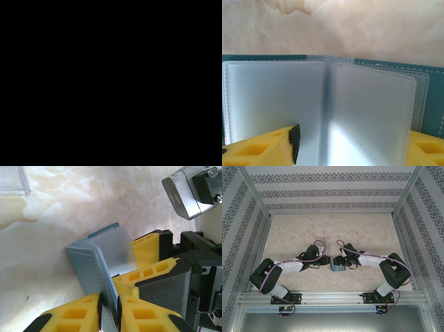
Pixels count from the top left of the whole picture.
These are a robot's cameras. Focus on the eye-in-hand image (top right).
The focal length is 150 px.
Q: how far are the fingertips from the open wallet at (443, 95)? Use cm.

Approx. 6.1 cm.

